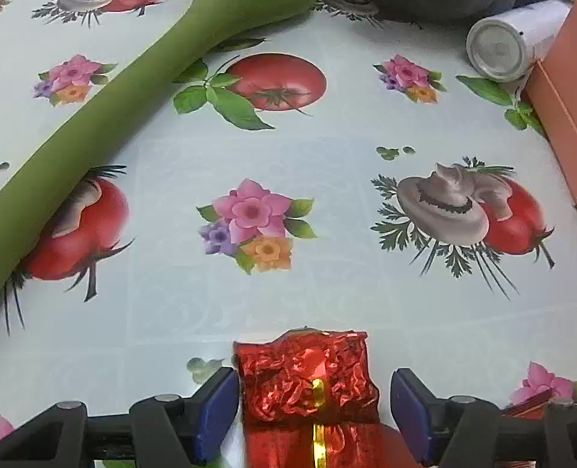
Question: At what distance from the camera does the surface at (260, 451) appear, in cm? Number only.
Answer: 13.6

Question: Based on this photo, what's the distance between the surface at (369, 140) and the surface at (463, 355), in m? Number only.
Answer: 0.145

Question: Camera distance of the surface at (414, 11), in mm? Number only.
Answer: 367

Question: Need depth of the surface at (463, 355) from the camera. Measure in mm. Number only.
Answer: 198

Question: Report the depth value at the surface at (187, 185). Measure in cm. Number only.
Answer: 23.8

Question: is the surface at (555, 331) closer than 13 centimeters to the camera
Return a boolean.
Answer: false

